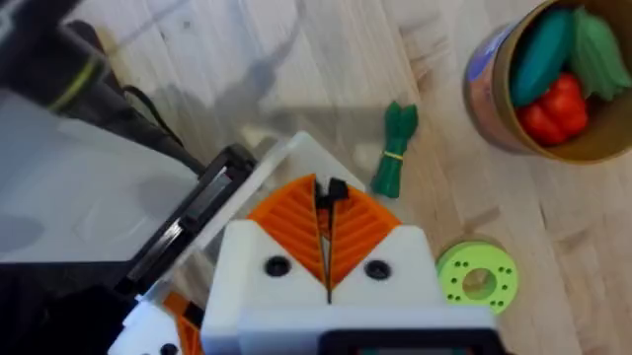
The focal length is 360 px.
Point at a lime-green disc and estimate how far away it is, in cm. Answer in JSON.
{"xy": [477, 279], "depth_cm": 40.9}
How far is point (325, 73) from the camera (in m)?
0.372
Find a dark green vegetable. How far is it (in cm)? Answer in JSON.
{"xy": [396, 148], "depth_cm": 36.2}
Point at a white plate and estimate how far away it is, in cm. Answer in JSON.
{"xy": [295, 157], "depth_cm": 20.5}
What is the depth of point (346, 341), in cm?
9.8
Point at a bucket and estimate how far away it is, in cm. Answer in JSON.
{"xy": [485, 89], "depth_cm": 31.8}
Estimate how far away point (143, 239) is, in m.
0.181
